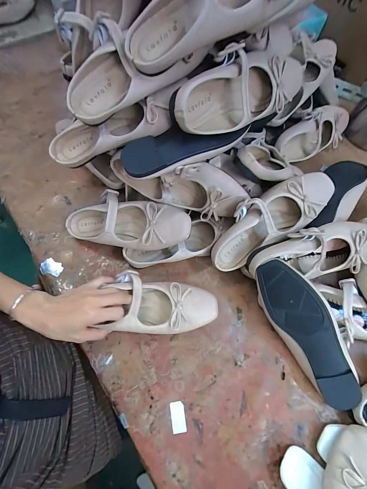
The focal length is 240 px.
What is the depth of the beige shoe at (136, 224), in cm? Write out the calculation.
Opposite edges: (72, 212), (187, 238)
True size across the view ≈ 21.5 cm
Size in the image = √((187 - 72)² + (238 - 212)²) = 118 px
Distance from the camera = focal length × true size / size in the image = 240 × 21.5 / 118 = 43.7 cm
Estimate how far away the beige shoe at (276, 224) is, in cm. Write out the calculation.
Opposite edges: (211, 256), (332, 180)
True size across the view ≈ 24.4 cm
Size in the image = √((332 - 211)² + (256 - 180)²) = 143 px
Distance from the camera = focal length × true size / size in the image = 240 × 24.4 / 143 = 41.0 cm
